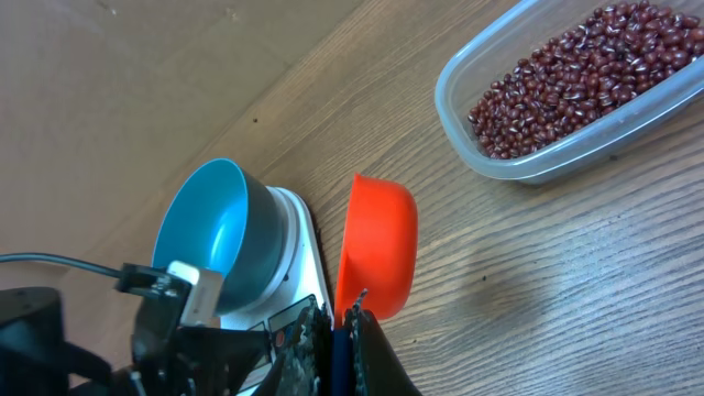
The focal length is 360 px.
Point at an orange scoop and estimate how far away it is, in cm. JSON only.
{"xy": [380, 243], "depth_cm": 12.6}
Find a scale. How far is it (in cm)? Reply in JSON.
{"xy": [297, 286], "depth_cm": 36.2}
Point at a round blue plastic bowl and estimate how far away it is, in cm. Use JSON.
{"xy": [221, 232], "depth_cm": 43.4}
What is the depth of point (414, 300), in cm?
30.4
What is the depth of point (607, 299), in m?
0.223
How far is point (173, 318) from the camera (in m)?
0.247
